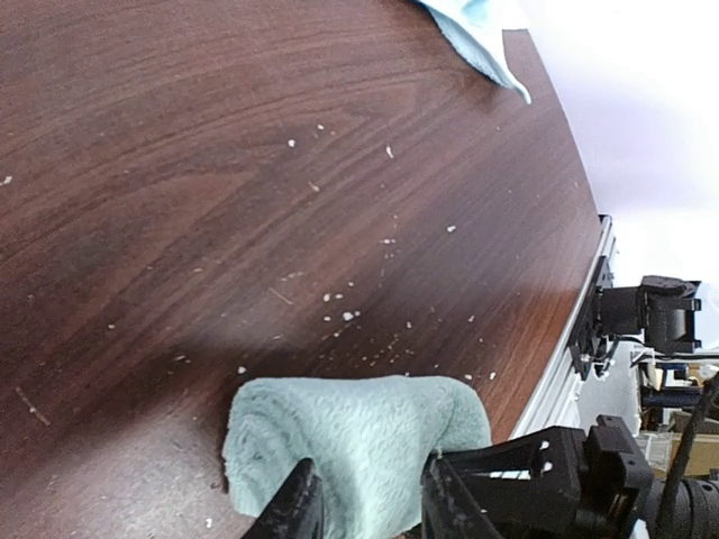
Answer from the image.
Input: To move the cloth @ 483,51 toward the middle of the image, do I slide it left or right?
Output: left
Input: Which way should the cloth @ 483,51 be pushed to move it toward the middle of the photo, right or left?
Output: left
